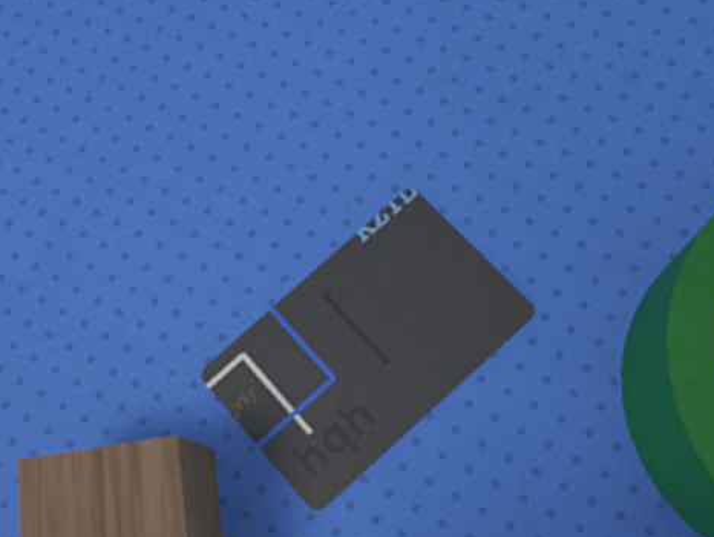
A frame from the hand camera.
(1) Checking: how far is the point at [229, 480] from the card seen at [365, 347]? I need it in centimeters. Tell me briefly.
Solution: About 5.5 cm, straight-line.
(2) What's the distance from my viewpoint to the point at [437, 286]? I need it in centimeters. Tell me briefly.
Solution: It's about 25.2 cm away.
(3) How far do you reckon the point at [448, 362] is from the point at [353, 407]? I need it in centimeters. Tell me briefly.
Solution: It's about 3.0 cm.
(4) Tell me the distance from the viewpoint to the card seen at [365, 347]. I need it in centimeters. Tell me briefly.
Solution: The card seen at [365, 347] sits about 24.8 cm away.
(5) The point at [544, 37] — depth? I need it in centimeters. Tell me briefly.
Solution: That's 27.3 cm.
(6) Give the depth of the point at [229, 480] relative to the camera. I need it in centimeters. Tell me briefly.
Solution: 24.1 cm or so.
(7) Need the farther of the point at [353, 407] and the point at [697, 298] from the camera. Tell me briefly.
Solution: The point at [353, 407] sits farther back.
